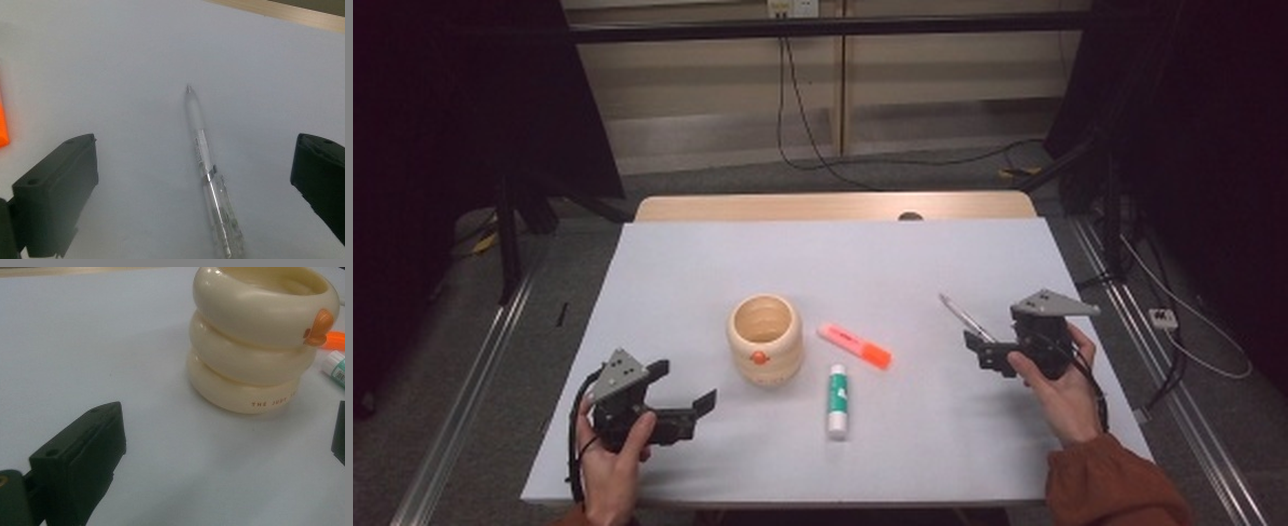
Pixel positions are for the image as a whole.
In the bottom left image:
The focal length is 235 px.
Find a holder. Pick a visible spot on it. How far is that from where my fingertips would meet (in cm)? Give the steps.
Where the fingertips would meet: at (225, 412), depth ≈ 11.4 cm
Holder: at (260, 336), depth ≈ 13.9 cm
Forward = object depth − fingertip depth = 13.9 − 11.4 = 2.5 cm
Right of the fingertips ≈ 2.3 cm
Down from the fingertips ≈ -4.3 cm
Total distance = √(forward² + right² + down²) = √(2.5² + 2.3² + (-4.3)²) = 5.5 cm
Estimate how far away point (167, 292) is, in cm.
34.1
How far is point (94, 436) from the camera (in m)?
0.068
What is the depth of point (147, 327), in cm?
27.0
